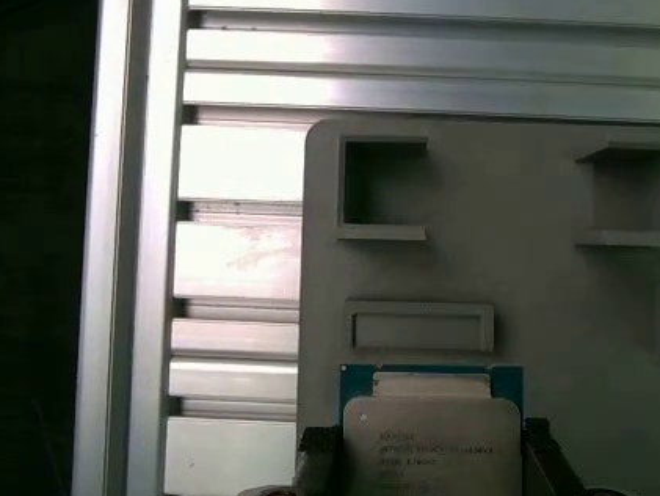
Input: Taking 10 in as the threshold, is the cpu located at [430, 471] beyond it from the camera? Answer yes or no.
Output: No
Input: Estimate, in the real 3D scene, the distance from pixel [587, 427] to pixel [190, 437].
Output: 6.3 in
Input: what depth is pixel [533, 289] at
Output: 9.5 in
